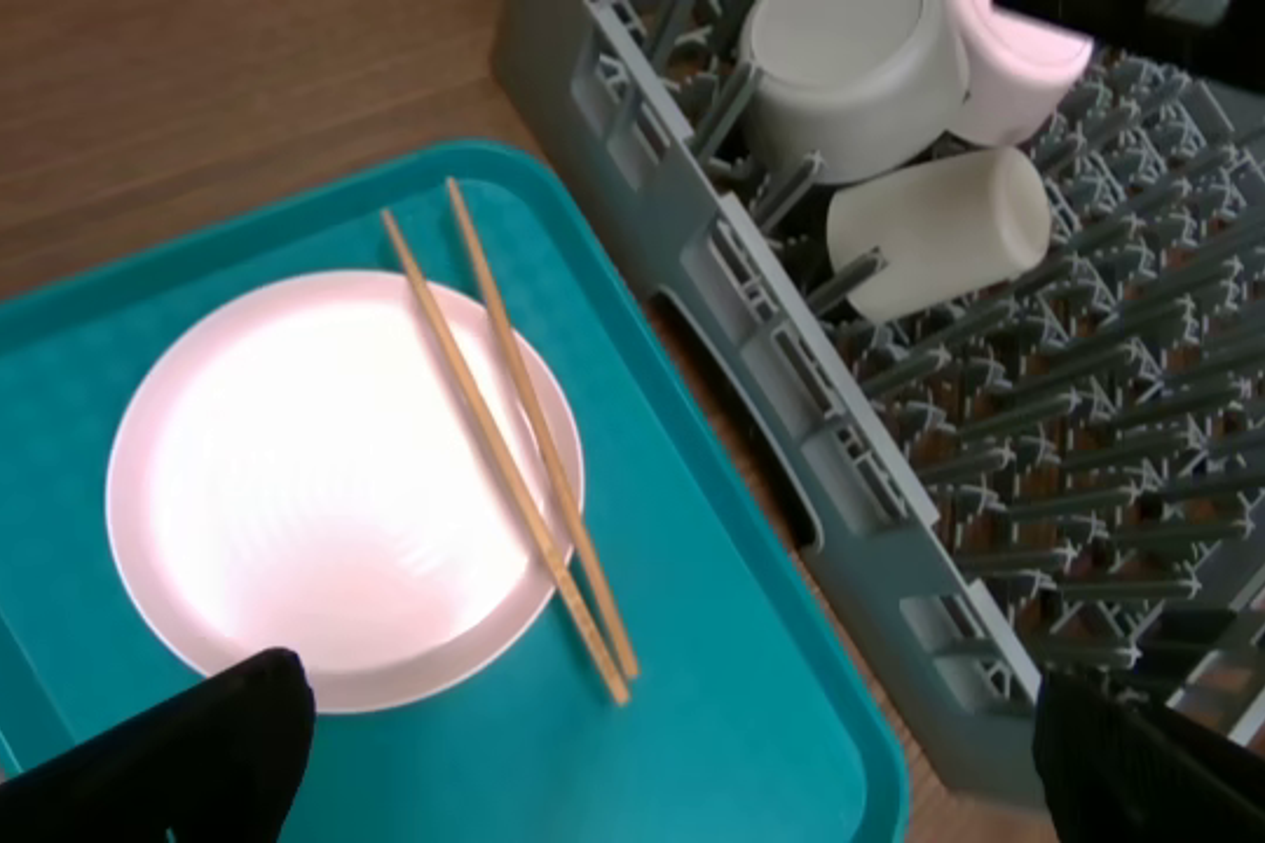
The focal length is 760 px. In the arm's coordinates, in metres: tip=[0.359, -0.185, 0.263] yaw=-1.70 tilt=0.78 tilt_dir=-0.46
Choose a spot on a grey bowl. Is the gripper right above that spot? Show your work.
Grey bowl: at (849, 69)
Where the gripper would land: (492, 647)
Error right in the image ≈ 0.131 m
Error up in the image ≈ 0.254 m
Image right, in the arm's axes = (cos(yaw), sin(yaw)) = (cos(-1.70), sin(-1.70)) = (-0.129, -0.992)
Image up, in the arm's axes = (-sin(yaw), cos(yaw)) = (0.992, -0.129)
Move = error right × image right + error up × image up = 0.131 × (-0.129, -0.992) + 0.254 × (0.992, -0.129) = (0.235, -0.163) m
New position = tip + move = (0.359, -0.185) + (0.235, -0.163) = (0.594, -0.348) m
Distance to move = √(0.235² + (-0.163)²) = 0.286 m
Lined up (within 0.02 m)? 0.286 ≥ 0.02, so no
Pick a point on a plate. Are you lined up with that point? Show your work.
Plate: at (326, 490)
Where the gripper would land: (492, 647)
Error right in the image ≈ -0.074 m
Error up in the image ≈ 0.064 m
Image right, in the arm's axes = (cos(yaw), sin(yaw)) = (cos(-1.70), sin(-1.70)) = (-0.129, -0.992)
Image up, in the arm's axes = (-sin(yaw), cos(yaw)) = (0.992, -0.129)
Move = error right × image right + error up × image up = -0.074 × (-0.129, -0.992) + 0.064 × (0.992, -0.129) = (0.073, 0.065) m
New position = tip + move = (0.359, -0.185) + (0.073, 0.065) = (0.432, -0.120) m
Distance to move = √(0.073² + 0.065²) = 0.098 m
Lined up (within 0.02 m)? 0.098 ≥ 0.02, so no
